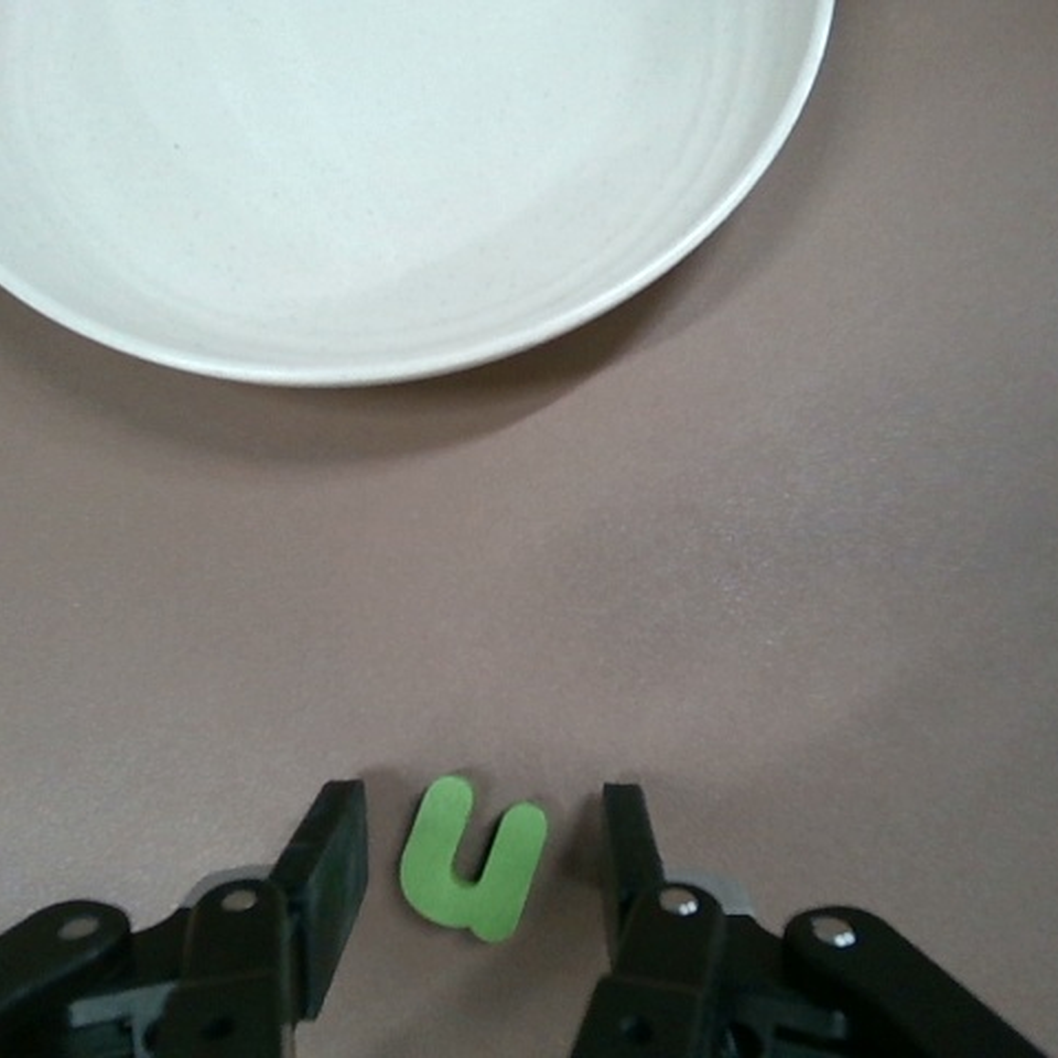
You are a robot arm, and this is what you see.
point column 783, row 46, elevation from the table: 0.019 metres
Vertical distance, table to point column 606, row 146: 0.000 metres
